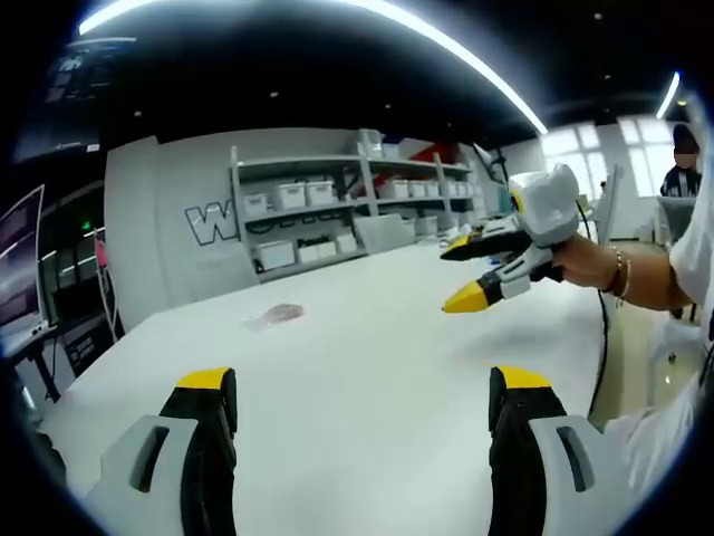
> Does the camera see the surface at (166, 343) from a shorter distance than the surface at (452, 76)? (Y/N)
Y
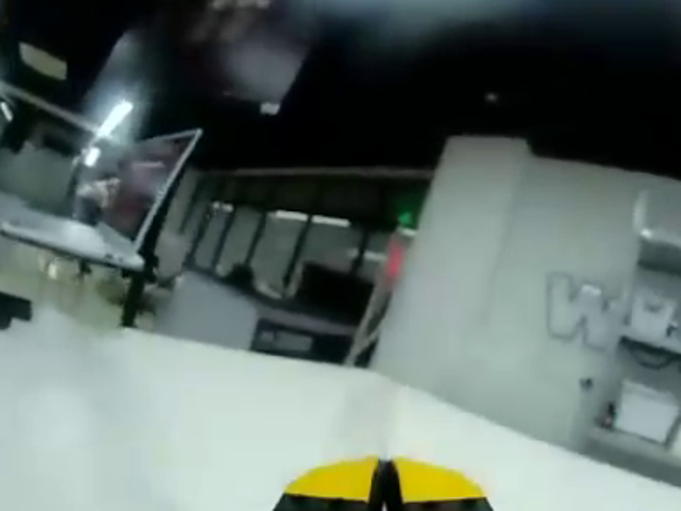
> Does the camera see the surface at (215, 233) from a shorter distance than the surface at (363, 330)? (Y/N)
N
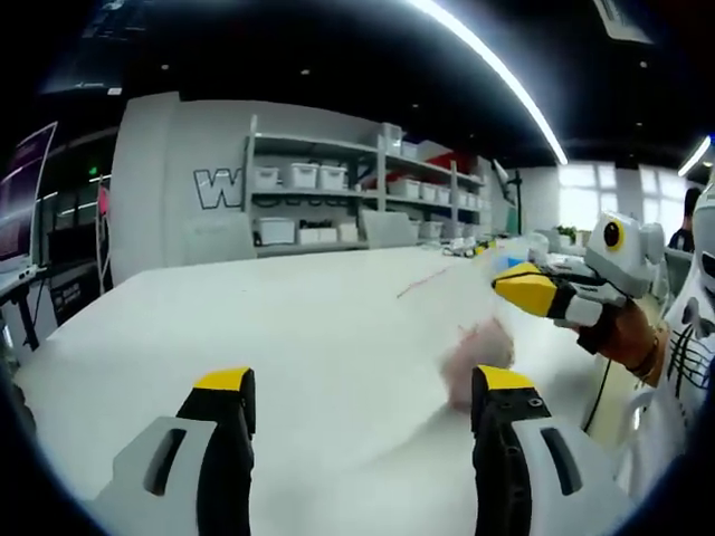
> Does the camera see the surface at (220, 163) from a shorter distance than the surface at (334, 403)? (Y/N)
N
